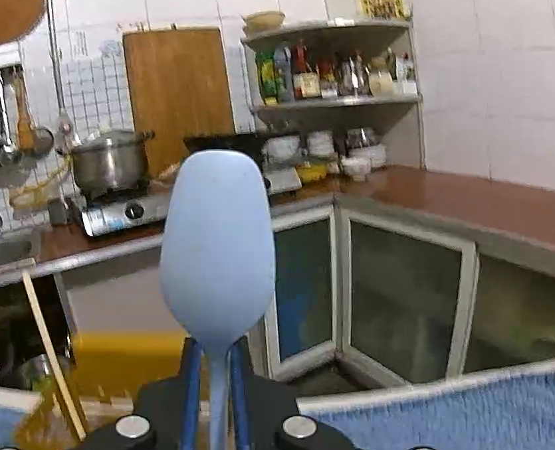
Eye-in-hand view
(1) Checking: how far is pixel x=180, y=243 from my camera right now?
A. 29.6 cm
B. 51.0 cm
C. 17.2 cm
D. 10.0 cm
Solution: D.
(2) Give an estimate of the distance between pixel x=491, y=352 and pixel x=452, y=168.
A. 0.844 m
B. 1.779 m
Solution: A.
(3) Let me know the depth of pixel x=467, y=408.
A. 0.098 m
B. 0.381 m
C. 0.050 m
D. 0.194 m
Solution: B.
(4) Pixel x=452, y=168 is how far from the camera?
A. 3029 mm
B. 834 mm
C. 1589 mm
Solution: C.
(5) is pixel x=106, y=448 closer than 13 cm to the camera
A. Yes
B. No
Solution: A.
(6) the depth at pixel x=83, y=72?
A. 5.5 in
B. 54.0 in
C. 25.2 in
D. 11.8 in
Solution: B.
